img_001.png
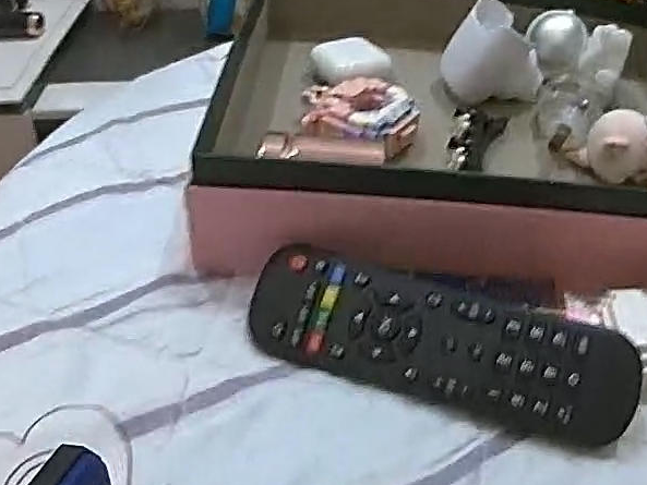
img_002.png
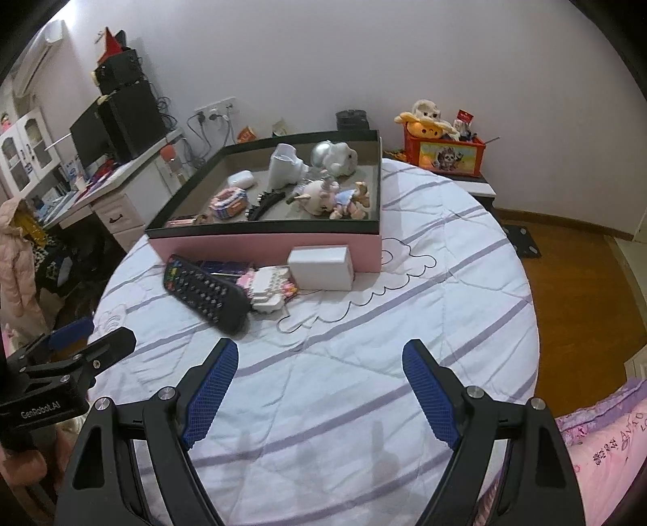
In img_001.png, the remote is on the right.
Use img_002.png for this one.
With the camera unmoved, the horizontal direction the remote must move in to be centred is right.
